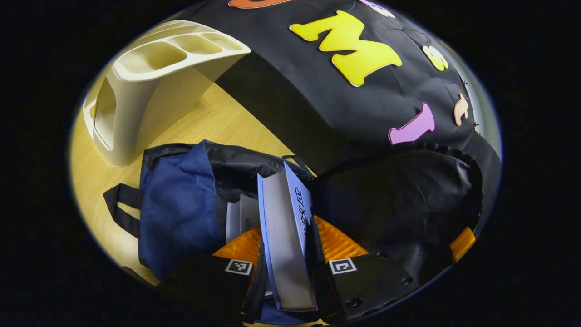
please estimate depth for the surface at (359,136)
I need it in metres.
0.446 metres

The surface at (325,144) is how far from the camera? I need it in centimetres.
48.4 centimetres

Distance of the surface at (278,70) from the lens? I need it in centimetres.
33.1 centimetres

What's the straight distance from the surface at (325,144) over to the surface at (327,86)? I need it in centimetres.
22.1 centimetres

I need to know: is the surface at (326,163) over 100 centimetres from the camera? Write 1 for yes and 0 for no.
0

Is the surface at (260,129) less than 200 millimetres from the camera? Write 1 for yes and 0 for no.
0

